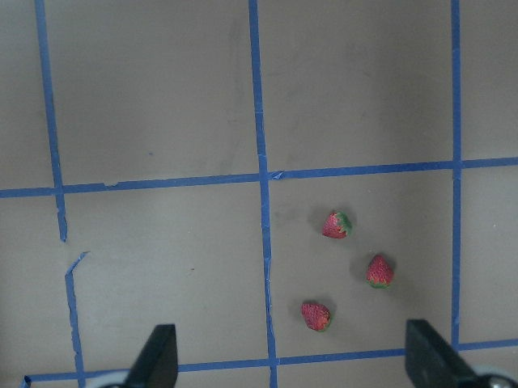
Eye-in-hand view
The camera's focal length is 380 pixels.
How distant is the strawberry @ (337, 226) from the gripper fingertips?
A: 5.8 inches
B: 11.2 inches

B

